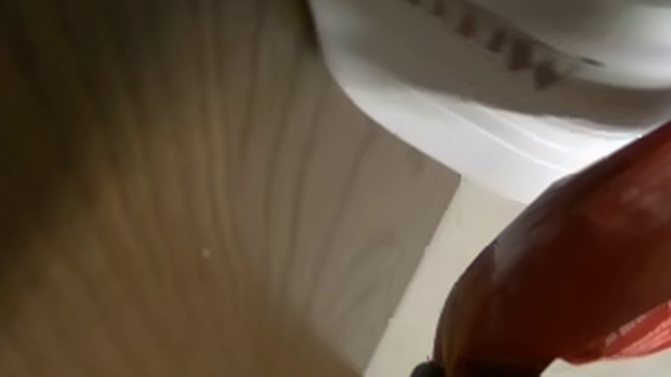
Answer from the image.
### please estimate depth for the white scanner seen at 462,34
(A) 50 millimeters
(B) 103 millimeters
(B) 103 millimeters

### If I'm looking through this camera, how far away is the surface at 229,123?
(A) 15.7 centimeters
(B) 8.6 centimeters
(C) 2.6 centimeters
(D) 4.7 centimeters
(A) 15.7 centimeters

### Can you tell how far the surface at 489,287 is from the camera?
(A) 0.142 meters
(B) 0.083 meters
(B) 0.083 meters

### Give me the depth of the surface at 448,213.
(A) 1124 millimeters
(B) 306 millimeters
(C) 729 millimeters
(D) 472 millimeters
(D) 472 millimeters

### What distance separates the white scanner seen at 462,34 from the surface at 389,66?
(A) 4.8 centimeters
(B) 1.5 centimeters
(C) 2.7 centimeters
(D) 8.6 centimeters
(C) 2.7 centimeters

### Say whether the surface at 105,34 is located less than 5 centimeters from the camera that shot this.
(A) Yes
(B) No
(B) No

